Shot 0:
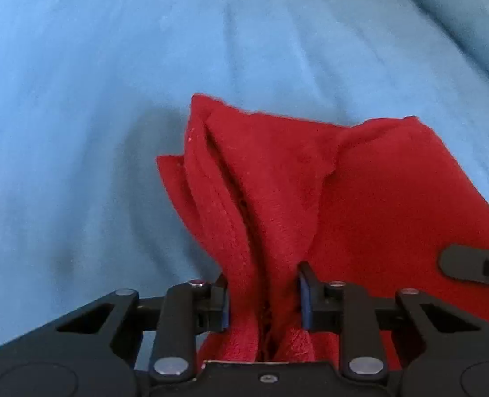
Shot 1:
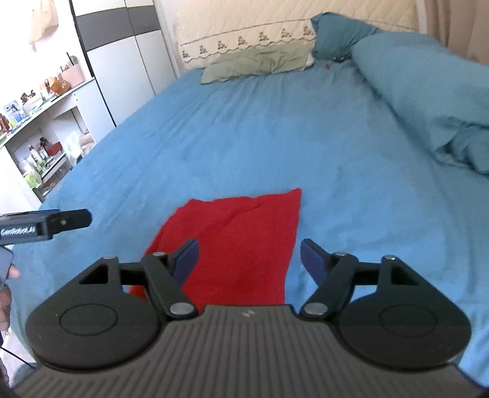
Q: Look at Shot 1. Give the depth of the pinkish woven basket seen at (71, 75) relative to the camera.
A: 0.836 m
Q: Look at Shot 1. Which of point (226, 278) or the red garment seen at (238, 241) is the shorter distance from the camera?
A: point (226, 278)
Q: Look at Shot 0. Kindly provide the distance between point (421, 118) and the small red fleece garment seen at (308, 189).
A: 0.254 m
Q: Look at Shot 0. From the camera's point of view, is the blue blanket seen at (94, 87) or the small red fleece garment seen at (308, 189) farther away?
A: the blue blanket
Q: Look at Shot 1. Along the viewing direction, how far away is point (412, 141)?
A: 0.443 m
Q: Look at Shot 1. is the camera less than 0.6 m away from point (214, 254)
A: yes
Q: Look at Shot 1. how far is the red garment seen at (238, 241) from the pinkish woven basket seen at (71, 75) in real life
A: 1.300 m
